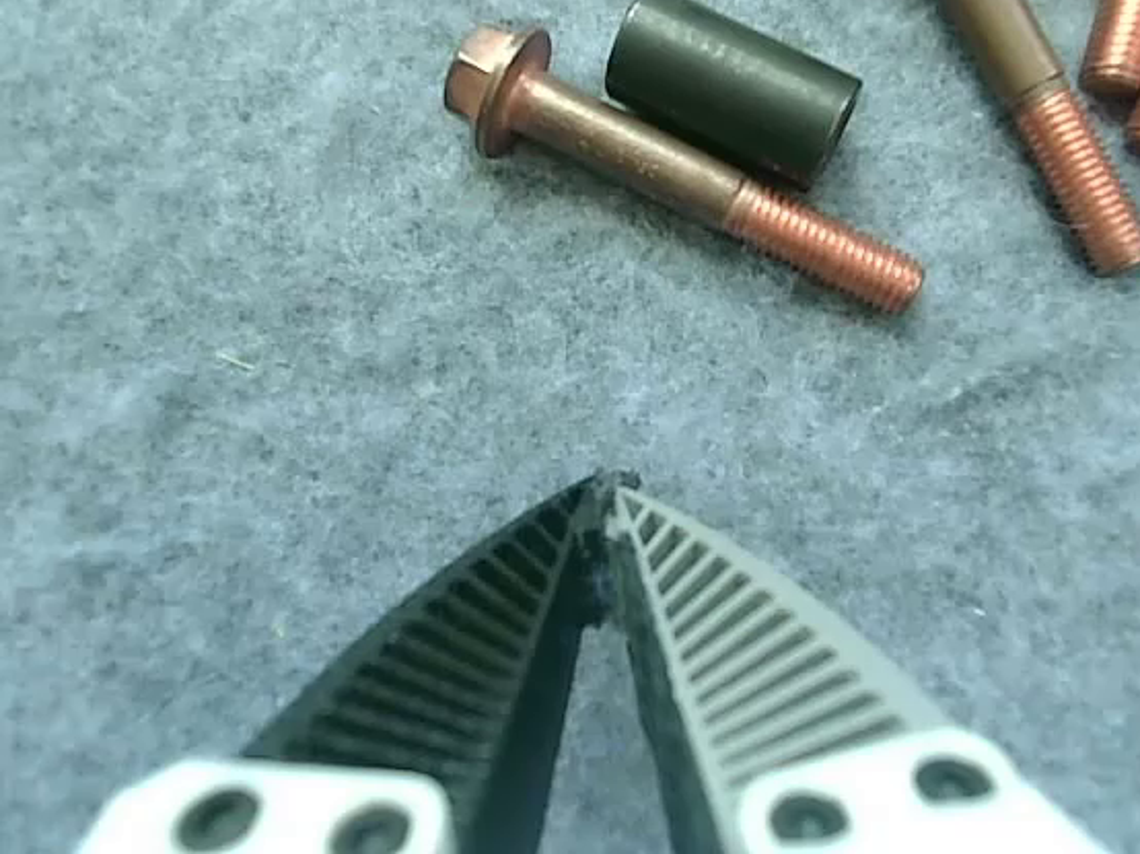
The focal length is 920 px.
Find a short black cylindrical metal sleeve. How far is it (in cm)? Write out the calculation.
Pixel: (725, 87)
Opposite edges: (617, 37), (837, 140)
Size in pixels = sqrt((837 - 617)^2 + (140 - 37)^2) = 243 px
True size: about 3.5 cm
Depth = focal length * true size / size in pixels = 920 * 3.5 / 243 = 13.3 cm
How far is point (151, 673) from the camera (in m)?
0.14
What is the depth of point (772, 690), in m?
0.09
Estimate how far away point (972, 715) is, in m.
0.13
